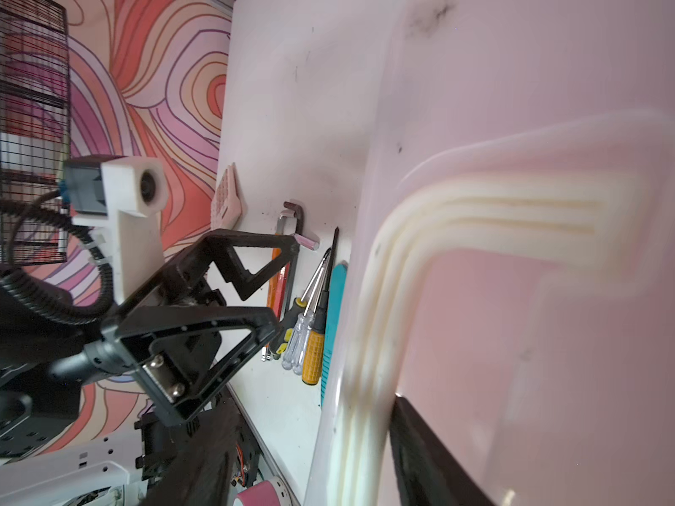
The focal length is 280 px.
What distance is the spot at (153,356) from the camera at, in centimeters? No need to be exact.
14
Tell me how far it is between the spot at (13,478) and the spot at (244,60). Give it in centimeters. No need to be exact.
67
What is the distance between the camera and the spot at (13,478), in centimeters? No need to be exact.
29
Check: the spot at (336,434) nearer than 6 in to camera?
yes
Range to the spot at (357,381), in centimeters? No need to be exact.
10
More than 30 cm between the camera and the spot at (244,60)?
yes
